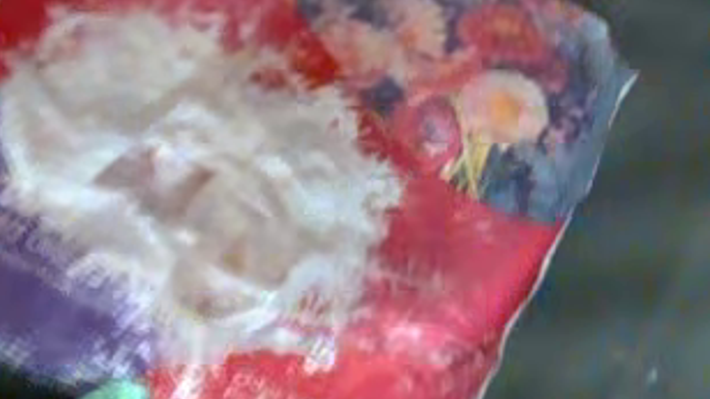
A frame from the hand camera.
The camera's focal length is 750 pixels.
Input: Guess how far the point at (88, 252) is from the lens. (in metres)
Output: 0.144 metres.
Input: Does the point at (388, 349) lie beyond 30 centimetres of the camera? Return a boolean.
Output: False
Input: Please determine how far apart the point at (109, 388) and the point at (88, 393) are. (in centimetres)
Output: 0.5 centimetres.
